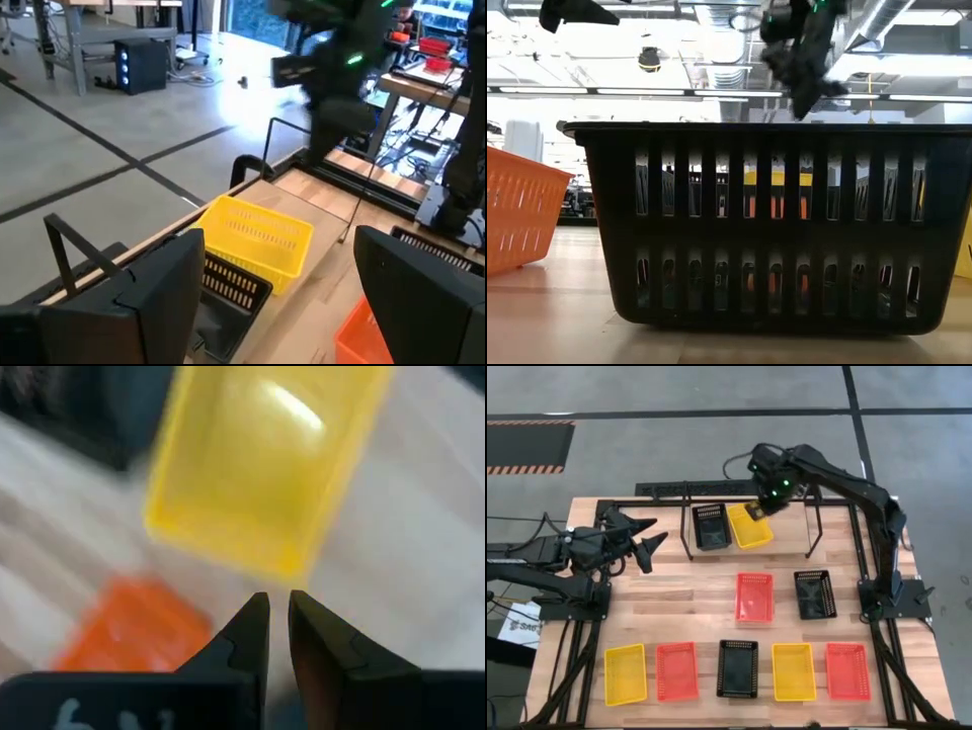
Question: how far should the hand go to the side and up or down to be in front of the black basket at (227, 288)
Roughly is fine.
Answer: Approximately 39 millimeters left and 209 millimeters down.

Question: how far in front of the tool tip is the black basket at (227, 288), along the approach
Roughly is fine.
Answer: Close to 248 millimeters.

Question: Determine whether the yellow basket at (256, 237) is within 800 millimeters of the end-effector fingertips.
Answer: yes

